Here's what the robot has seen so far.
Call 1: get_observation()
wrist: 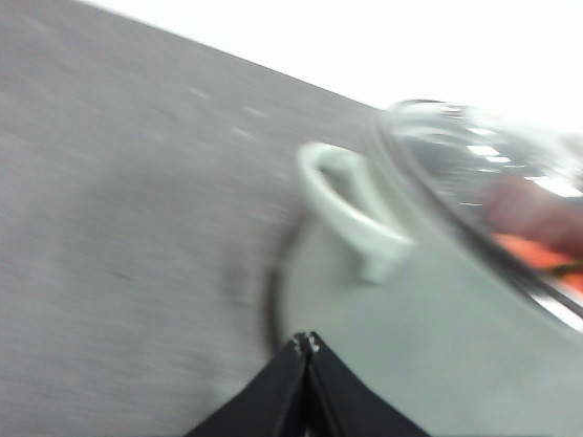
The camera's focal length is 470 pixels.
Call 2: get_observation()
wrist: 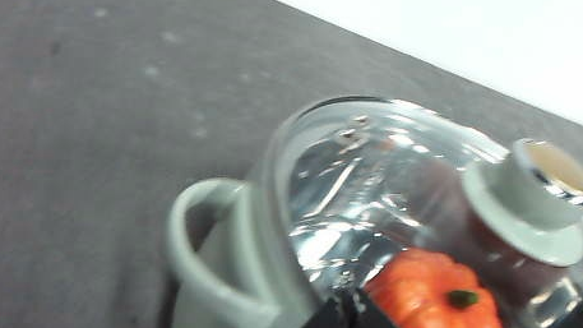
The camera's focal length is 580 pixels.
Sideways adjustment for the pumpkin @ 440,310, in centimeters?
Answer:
right: 4.9 centimetres
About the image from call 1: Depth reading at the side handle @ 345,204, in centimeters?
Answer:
18.8 centimetres
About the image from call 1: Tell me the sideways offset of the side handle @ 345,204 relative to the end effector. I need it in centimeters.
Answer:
right: 1.6 centimetres
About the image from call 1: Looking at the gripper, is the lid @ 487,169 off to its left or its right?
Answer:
right
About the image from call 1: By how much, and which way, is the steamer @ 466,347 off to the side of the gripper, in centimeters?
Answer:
right: 6.1 centimetres
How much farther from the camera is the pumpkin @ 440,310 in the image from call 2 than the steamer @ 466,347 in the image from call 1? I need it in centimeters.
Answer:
12.6 centimetres
